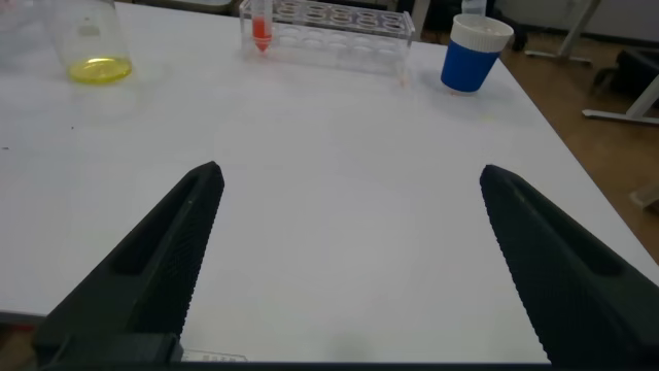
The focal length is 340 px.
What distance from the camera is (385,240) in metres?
0.282

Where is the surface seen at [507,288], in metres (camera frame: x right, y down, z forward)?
(0.141, 0.077, 0.260)

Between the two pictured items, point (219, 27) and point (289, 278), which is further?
point (219, 27)

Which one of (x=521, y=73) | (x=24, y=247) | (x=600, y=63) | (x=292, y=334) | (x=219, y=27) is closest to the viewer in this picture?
(x=292, y=334)

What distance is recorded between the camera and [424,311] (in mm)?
240

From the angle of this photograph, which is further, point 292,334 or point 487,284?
point 487,284

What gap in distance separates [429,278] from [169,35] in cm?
53.5

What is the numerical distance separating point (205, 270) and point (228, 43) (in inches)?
16.32

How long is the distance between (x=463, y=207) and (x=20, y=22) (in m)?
0.681

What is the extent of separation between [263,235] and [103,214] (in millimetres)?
132

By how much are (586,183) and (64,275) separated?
48.9 cm

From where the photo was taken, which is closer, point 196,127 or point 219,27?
point 196,127

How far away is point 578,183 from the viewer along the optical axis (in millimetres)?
361

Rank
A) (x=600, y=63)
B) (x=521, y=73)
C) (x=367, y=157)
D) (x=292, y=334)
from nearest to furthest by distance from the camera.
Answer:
(x=292, y=334) → (x=367, y=157) → (x=521, y=73) → (x=600, y=63)

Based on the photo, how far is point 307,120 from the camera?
1.312ft

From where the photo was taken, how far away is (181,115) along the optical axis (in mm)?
381

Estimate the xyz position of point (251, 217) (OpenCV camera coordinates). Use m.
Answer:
(-0.064, 0.025, 0.285)

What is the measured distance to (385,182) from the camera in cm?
33.4

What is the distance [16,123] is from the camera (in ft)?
1.118

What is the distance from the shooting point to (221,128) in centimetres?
37.1

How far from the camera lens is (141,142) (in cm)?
34.0

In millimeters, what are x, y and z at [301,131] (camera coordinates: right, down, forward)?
(-29, -65, 381)

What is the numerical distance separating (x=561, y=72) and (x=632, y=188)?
4.487 ft
